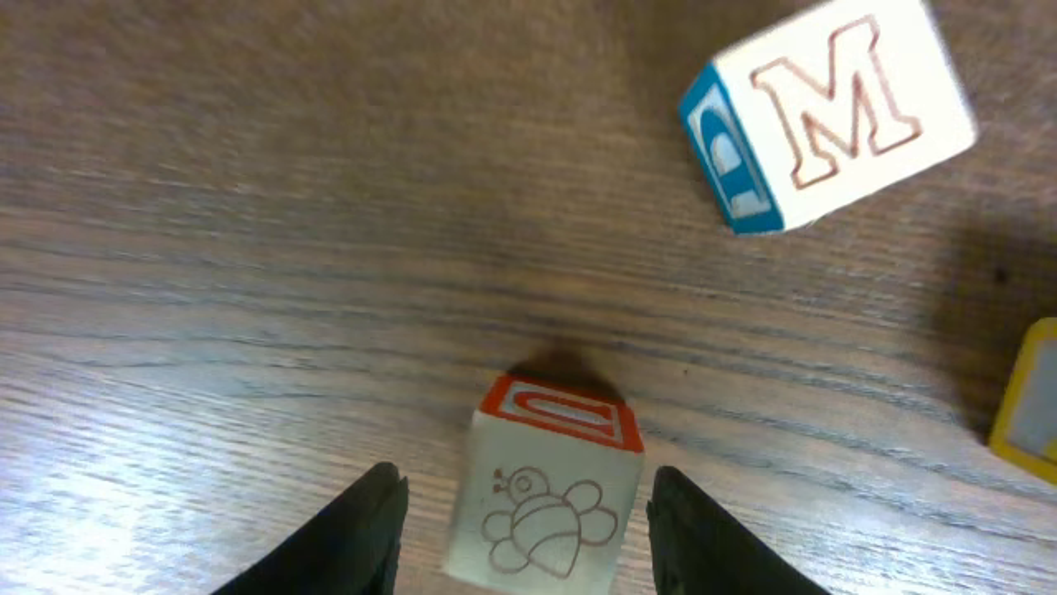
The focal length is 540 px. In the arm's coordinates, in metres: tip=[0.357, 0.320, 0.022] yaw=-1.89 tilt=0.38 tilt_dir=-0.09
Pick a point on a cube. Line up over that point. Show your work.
Cube: pixel (823, 109)
Going straight down, the gripper lands at: (522, 492)
Offset right in the image ~ 0.047 m
Offset up in the image ~ 0.064 m
Image right, in the arm's axes = (cos(yaw), sin(yaw)) = (cos(-1.89), sin(-1.89)) = (-0.314, -0.949)
Image up, in the arm's axes = (-sin(yaw), cos(yaw)) = (0.949, -0.314)
Move = offset right * image right + offset up * image up = 0.047 * (-0.314, -0.949) + 0.064 * (0.949, -0.314) = (0.046, -0.065) m
Goal = tip + move = (0.357, 0.320) + (0.046, -0.065) = (0.403, 0.255) m
Distance to move = sqrt(0.046**2 + (-0.065)**2) = 0.080 m
Lined up to begin with (within 0.02 m)? 0.080 >= 0.02, so no
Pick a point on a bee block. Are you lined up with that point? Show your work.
Bee block: pixel (555, 443)
Going straight down, the gripper lands at: (522, 492)
Offset right in the image ~ 0.006 m
Offset up in the image ~ 0.009 m
Image right, in the arm's axes = (cos(yaw), sin(yaw)) = (cos(-1.89), sin(-1.89)) = (-0.314, -0.949)
Image up, in the arm's axes = (-sin(yaw), cos(yaw)) = (0.949, -0.314)
Move = offset right * image right + offset up * image up = 0.006 * (-0.314, -0.949) + 0.009 * (0.949, -0.314) = (0.007, -0.009) m
Goal = tip + move = (0.357, 0.320) + (0.007, -0.009) = (0.364, 0.311) m
Distance to move = sqrt(0.007**2 + (-0.009)**2) = 0.011 m
Lined up (within 0.02 m)? 0.011 < 0.02, so yes
